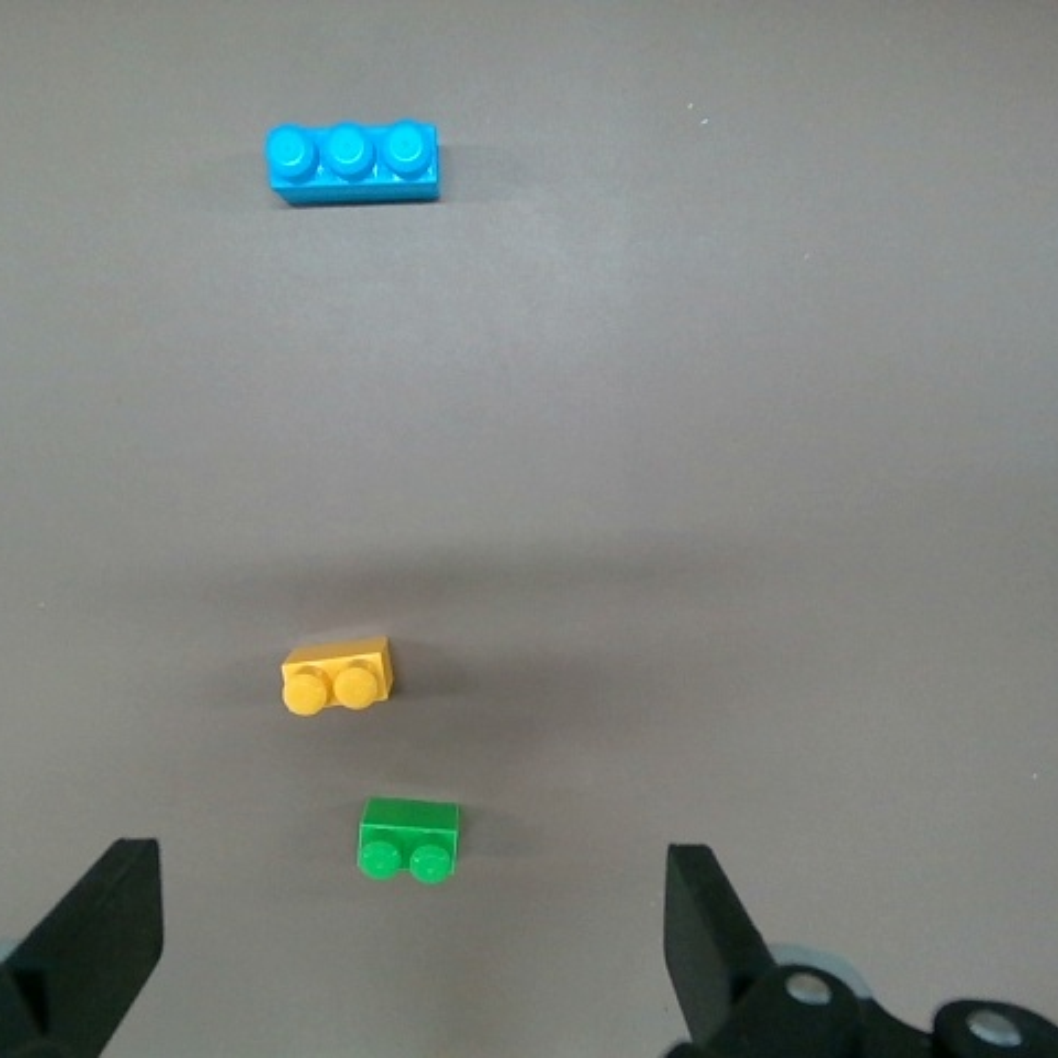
Query: how far apart the blue brick located at (x=351, y=159) and the yellow block located at (x=336, y=675)
Measure in inches. No need to be exact. Digits only.
Result: 12
Query: What is the distance between the camera and the green two-stud brick located at (x=411, y=840) (inches)? No need to be exact. Digits only.
Result: 21
Query: Check whether the width of the green two-stud brick located at (x=411, y=840) is under 3.1 inches.
Result: Yes
